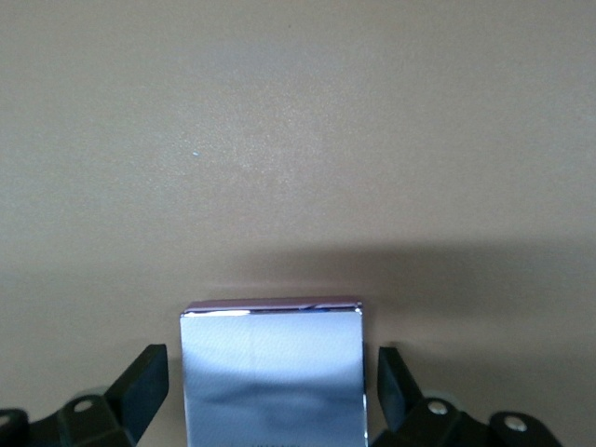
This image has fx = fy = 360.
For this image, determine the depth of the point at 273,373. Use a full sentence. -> Measured from the camera, the point at 273,373 is 5.7 inches away.
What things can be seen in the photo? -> A shiny silvery-blue rectangular object, two black gripper fingers and a plain beige surface are in view.
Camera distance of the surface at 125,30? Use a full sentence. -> The surface at 125,30 has a depth from the camera of 6.5 inches.
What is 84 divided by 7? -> 12
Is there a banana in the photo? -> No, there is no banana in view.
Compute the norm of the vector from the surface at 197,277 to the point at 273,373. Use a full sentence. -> The vector from the surface at 197,277 to the point at 273,373 has a length of 2.1 inches.
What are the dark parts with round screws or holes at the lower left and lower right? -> They are the fingers of the gripper.
